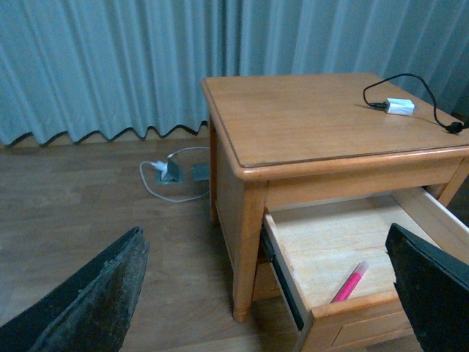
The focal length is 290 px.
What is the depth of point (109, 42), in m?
1.236
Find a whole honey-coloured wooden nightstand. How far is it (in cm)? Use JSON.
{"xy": [303, 157], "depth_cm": 46.0}
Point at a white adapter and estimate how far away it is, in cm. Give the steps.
Pixel: (398, 106)
Edge pixels: (387, 106), (414, 106)
Span in pixels = 414 - 387 = 27 px
Real span ~ 5.5 cm
Distance = focal length * real span / span in pixels = 290 * 5.5 / 27 = 59.1 cm
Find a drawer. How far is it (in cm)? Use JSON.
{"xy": [315, 243], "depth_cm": 58.1}
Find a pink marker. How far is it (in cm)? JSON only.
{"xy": [344, 292], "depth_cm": 47.0}
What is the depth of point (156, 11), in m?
1.186
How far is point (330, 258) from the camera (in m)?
0.555
